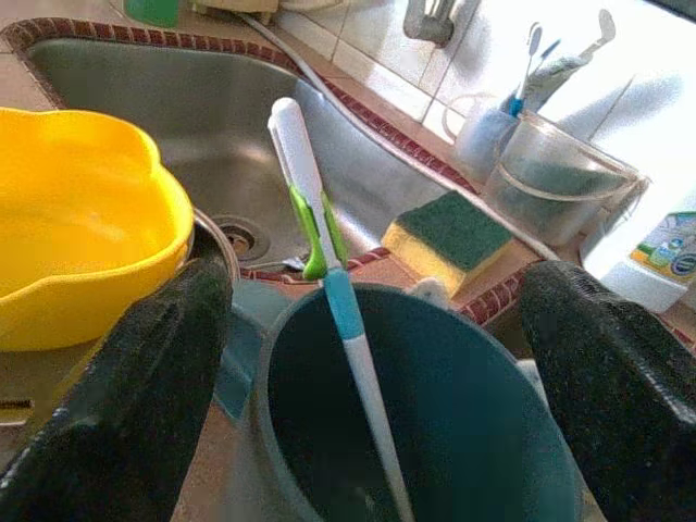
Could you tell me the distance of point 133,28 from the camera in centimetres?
49.5

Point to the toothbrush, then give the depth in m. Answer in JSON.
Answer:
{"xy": [327, 273], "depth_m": 0.116}

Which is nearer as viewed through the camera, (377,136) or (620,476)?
(620,476)

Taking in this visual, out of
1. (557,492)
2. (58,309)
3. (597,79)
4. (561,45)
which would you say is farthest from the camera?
(597,79)

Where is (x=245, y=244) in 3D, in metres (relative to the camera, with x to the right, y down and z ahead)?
(-0.123, -0.012, 0.535)

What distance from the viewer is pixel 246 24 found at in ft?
2.12

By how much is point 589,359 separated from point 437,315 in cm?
6.8

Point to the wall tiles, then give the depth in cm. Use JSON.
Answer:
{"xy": [654, 131], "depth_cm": 41.6}

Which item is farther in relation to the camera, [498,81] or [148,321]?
[498,81]

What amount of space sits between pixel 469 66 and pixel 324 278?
0.49m

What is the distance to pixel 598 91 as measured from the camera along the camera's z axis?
0.44 meters

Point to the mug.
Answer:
(413,413)

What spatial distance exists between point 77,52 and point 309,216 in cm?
47.6

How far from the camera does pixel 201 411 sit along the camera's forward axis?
0.08 meters

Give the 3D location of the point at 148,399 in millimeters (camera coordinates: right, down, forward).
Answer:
(-27, 20, 60)

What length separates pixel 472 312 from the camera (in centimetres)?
30.4

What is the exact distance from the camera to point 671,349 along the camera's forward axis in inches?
2.50

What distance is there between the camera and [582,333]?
2.93 inches

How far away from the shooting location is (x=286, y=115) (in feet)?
0.34

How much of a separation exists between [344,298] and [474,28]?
1.632 ft
